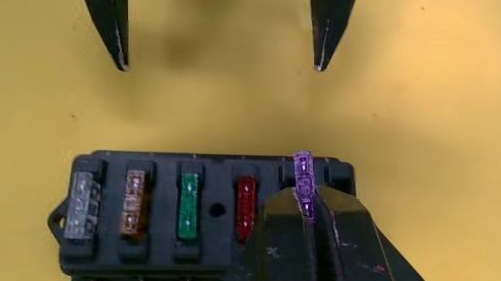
Q1. How much length does the grey fuse @ <81, 205> have? Give it in cm. Answer in a sentence.
A1. My estimate is 2.0 cm.

Q2. Distance from the purple fuse @ <304, 177> to the red fuse @ <246, 207>? Give it in cm. Tell me briefly.
A2. 2.3 cm

